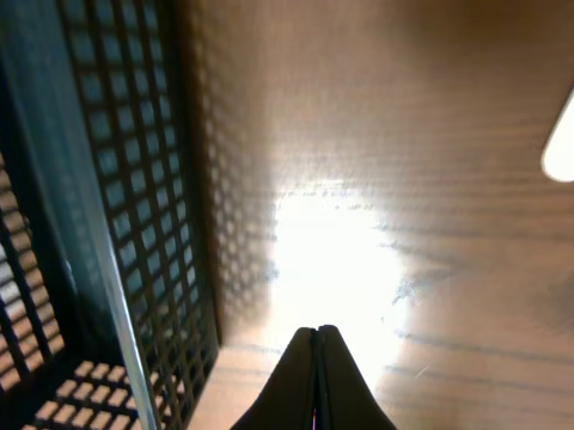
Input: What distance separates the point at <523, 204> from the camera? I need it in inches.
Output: Depth: 6.7 inches.
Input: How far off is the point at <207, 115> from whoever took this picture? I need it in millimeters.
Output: It's 199 millimeters away.
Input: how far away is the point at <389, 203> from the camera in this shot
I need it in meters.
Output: Estimated at 0.189 meters.
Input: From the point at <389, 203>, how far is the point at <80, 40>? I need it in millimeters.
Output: 142 millimeters
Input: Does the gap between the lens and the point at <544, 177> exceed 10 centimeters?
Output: yes
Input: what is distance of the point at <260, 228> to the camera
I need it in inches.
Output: The depth is 8.4 inches.
